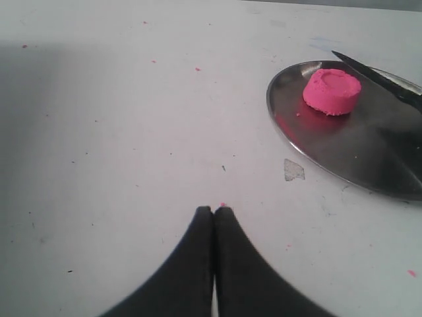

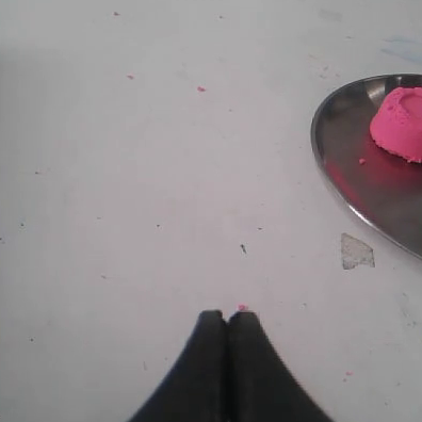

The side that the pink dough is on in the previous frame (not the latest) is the right.
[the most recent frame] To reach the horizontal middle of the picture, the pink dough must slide left.
